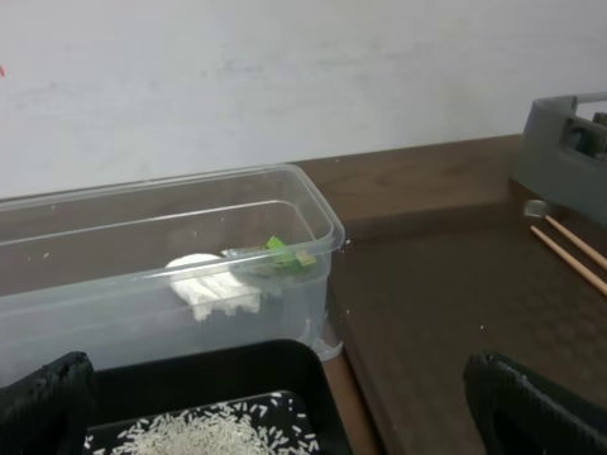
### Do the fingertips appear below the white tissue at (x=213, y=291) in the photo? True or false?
True

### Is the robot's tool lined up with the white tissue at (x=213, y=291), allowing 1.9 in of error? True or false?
False

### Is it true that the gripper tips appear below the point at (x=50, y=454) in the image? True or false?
False

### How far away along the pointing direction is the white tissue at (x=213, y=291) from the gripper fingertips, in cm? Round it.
~14 cm

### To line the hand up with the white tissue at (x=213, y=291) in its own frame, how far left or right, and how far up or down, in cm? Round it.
Left by 4 cm, down by 8 cm

